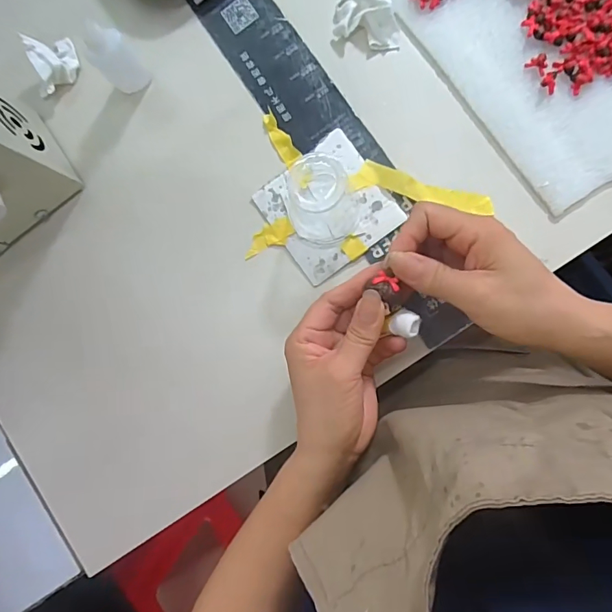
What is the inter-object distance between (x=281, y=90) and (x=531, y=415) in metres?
0.302

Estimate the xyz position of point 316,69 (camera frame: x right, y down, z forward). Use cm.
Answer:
(0.9, -19.3, 35.4)

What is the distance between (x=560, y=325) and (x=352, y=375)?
0.401ft

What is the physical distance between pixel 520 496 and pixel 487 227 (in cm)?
14.8

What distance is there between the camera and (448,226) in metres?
0.263

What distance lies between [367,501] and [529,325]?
13.8 cm

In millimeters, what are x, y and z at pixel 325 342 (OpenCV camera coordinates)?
(13, 25, 296)

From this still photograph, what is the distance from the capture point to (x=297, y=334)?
11.66 inches

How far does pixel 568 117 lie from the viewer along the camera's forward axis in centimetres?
32.1

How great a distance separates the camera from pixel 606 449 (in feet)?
0.669

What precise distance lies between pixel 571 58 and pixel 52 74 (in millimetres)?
413

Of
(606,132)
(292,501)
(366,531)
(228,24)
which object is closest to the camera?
(366,531)

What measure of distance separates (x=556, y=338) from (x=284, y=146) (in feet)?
0.792

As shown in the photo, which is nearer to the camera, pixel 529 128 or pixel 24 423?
pixel 529 128

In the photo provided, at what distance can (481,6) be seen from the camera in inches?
13.06

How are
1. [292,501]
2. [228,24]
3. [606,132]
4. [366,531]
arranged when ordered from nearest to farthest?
[366,531] → [292,501] → [606,132] → [228,24]

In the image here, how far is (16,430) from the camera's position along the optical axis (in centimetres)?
38.4

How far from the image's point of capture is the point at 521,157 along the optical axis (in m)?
0.325

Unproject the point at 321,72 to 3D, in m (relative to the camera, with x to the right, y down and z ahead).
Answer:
(0.013, -0.189, 0.353)

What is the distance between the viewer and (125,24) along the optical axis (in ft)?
1.254

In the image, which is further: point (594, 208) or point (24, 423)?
point (24, 423)

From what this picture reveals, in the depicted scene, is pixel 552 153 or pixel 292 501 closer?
pixel 292 501

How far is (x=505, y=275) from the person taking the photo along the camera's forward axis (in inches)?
9.69
